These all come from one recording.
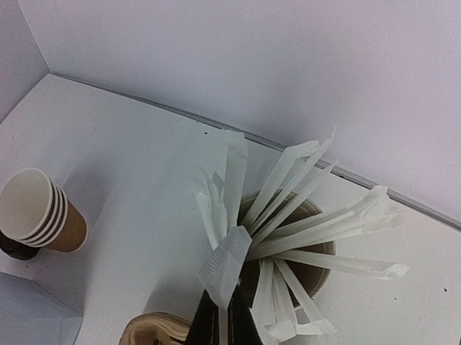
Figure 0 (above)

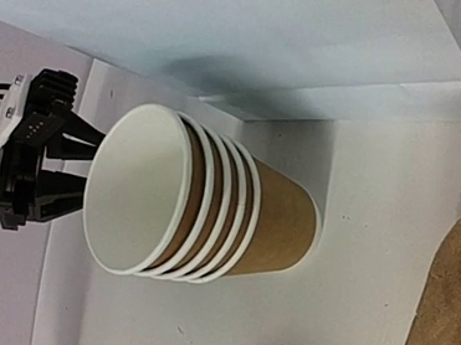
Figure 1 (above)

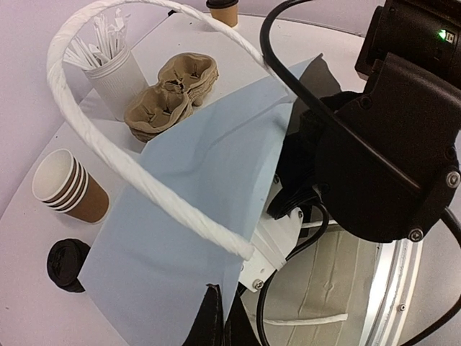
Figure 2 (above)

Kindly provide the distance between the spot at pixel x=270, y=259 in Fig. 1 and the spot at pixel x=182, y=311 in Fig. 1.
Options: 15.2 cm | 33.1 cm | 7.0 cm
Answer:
15.2 cm
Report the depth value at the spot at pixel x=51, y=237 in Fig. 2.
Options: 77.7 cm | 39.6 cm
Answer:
39.6 cm
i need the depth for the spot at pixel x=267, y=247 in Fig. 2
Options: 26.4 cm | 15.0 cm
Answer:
15.0 cm
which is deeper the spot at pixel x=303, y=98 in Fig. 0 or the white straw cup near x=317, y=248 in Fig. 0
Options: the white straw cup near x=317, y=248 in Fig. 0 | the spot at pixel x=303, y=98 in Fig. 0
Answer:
the spot at pixel x=303, y=98 in Fig. 0
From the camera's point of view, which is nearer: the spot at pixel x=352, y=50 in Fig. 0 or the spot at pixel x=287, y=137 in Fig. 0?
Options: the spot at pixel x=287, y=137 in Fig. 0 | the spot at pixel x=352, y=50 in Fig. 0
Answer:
the spot at pixel x=352, y=50 in Fig. 0
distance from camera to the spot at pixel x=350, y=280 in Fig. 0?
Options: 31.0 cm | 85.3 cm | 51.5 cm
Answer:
31.0 cm
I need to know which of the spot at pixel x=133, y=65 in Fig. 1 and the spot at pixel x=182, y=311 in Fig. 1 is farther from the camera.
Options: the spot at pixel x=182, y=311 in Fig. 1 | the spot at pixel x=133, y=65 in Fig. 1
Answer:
the spot at pixel x=182, y=311 in Fig. 1
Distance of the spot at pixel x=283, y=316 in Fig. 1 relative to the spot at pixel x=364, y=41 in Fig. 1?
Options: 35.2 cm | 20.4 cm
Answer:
20.4 cm
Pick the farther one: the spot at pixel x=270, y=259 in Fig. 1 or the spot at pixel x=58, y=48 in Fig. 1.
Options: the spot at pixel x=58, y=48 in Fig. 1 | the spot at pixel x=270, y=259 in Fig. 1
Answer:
the spot at pixel x=58, y=48 in Fig. 1
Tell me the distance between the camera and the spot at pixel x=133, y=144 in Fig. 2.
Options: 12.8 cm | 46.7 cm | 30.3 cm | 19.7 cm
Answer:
46.7 cm
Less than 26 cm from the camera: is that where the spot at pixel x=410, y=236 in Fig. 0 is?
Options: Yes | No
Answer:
No
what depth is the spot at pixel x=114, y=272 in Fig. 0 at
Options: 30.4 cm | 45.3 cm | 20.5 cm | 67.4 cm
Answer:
30.4 cm
